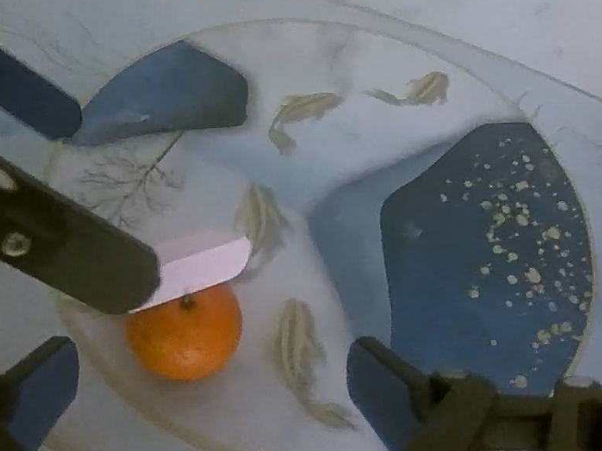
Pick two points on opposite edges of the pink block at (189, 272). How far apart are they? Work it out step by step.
Physical size ~ 1.8 cm
Edge pixels: (179, 239), (196, 292)
Size in the image = sqrt((196 - 179)**2 + (292 - 239)**2) = 56 px
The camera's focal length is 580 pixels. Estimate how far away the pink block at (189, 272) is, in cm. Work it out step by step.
Depth = focal length * physical size / size in the image = 580 * 1.8 / 56 = 18.6 cm
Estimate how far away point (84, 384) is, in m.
0.19
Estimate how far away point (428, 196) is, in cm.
24.2
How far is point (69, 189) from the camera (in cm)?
23.9
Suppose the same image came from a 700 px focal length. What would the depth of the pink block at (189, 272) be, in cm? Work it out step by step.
Depth = focal length * physical size / size in the image = 700 * 1.8 / 56 = 22.5 cm
